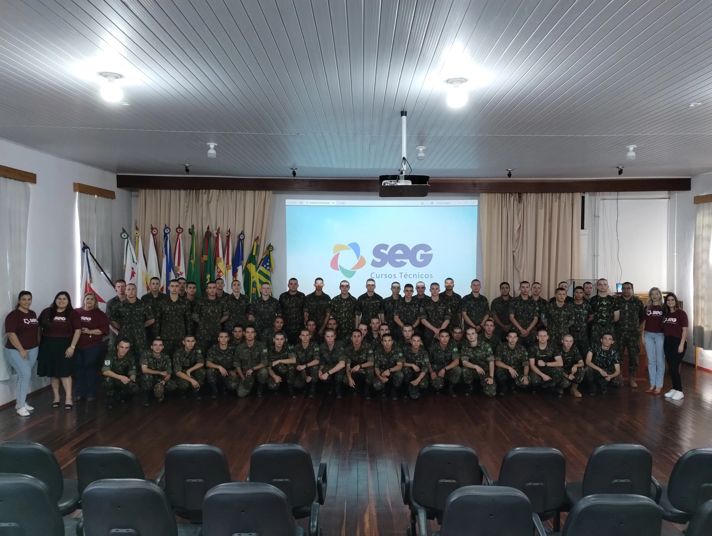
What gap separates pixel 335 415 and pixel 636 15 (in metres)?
4.99

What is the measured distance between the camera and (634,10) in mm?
2867

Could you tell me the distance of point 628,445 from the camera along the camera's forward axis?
9.55 feet

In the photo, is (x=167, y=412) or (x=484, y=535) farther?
(x=167, y=412)

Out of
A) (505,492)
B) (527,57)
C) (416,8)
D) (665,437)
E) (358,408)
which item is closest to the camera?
(505,492)

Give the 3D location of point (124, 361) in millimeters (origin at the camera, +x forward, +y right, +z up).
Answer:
(6730, -3071, -1241)

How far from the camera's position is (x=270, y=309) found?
26.2ft

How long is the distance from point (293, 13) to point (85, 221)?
6.47 meters

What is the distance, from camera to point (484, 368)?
7.20 metres

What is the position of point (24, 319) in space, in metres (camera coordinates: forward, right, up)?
(6.20, -4.05, -0.63)

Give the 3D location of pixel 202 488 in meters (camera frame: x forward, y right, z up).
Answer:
(2.90, -0.88, -1.26)

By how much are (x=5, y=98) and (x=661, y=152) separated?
305 inches

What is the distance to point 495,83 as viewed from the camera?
413 cm

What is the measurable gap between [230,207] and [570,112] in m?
6.38

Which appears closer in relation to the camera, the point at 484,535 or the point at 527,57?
the point at 484,535

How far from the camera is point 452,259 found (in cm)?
966

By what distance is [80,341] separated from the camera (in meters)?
6.67

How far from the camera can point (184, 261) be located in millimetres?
9359

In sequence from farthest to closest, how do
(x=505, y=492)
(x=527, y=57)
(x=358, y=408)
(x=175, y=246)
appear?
(x=175, y=246)
(x=358, y=408)
(x=527, y=57)
(x=505, y=492)

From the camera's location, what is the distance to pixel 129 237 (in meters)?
9.50

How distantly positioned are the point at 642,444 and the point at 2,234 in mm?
7751

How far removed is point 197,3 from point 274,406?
4.98 meters

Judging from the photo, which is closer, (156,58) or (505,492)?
(505,492)
